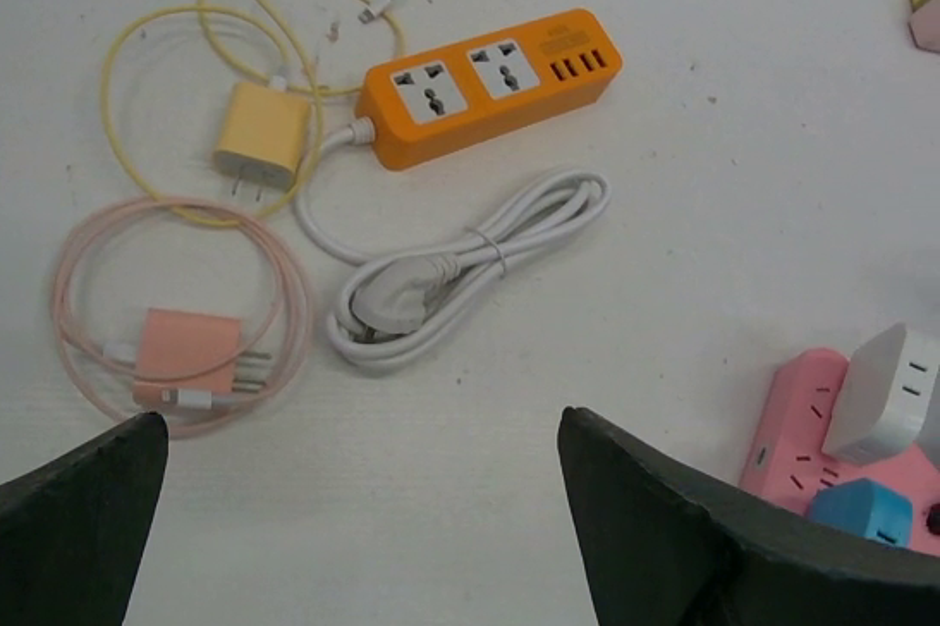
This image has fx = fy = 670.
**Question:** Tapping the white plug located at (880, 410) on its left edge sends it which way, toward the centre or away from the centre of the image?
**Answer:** away from the centre

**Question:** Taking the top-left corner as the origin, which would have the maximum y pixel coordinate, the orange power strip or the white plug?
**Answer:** the white plug

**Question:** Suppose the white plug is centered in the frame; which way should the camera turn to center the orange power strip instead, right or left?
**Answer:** left

